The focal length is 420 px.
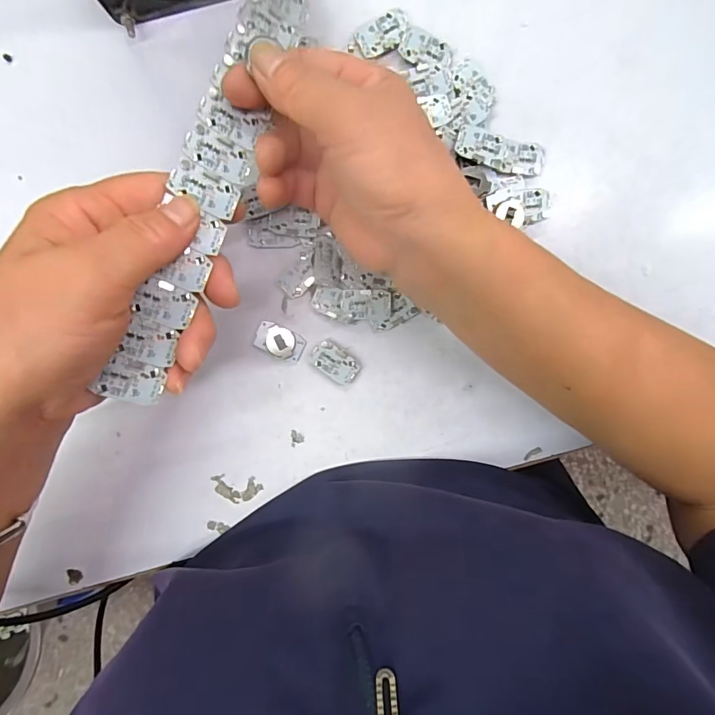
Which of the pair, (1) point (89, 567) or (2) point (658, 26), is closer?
(2) point (658, 26)

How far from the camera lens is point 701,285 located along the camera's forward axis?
271 mm

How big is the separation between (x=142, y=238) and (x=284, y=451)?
0.527 ft

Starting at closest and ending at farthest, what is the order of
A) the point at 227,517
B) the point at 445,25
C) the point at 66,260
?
the point at 66,260
the point at 445,25
the point at 227,517

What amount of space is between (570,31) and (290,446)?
0.982ft

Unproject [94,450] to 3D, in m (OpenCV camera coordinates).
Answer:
(-0.170, 0.060, 0.270)

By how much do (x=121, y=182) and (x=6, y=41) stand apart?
159mm

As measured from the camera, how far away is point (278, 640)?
0.177 metres

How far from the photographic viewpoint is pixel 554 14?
24.3 centimetres

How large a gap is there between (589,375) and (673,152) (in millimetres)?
167

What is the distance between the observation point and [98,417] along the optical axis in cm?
26.5

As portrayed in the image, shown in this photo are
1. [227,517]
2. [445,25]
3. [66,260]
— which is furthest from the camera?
[227,517]

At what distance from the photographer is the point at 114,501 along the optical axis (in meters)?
0.277

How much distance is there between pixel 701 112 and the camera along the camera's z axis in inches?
10.05

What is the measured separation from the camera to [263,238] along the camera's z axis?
0.251 m

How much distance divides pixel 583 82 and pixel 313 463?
283 mm

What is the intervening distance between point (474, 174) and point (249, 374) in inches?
6.99

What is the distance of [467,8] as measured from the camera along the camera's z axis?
0.241 metres

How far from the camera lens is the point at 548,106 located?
249 mm

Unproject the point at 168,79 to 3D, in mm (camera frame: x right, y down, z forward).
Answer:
(-113, -166, 249)

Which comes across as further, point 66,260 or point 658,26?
point 658,26

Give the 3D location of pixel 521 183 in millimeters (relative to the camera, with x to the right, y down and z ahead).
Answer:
(97, -103, 251)

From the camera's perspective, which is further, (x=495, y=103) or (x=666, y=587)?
(x=495, y=103)
